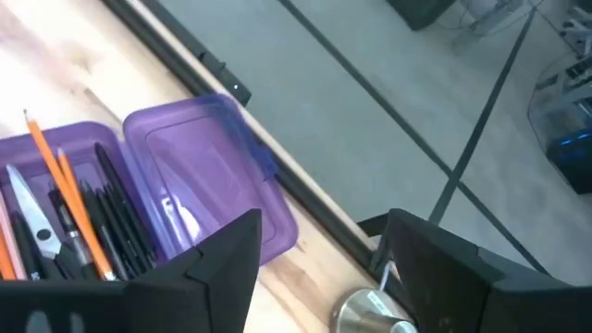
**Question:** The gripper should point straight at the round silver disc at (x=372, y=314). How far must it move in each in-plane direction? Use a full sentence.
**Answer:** In the plane normal to the approach direction, the tool must move to align with the round silver disc at (x=372, y=314) by 81 mm right and 246 mm down.

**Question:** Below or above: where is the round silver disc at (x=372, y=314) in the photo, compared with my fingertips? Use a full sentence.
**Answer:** In the photo, the round silver disc at (x=372, y=314) is below the fingertips.

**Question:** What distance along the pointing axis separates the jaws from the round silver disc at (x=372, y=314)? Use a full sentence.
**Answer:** The remaining forward travel before the fingers are even with the round silver disc at (x=372, y=314) is 191 mm.

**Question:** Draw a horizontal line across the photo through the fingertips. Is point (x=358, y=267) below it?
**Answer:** Yes.

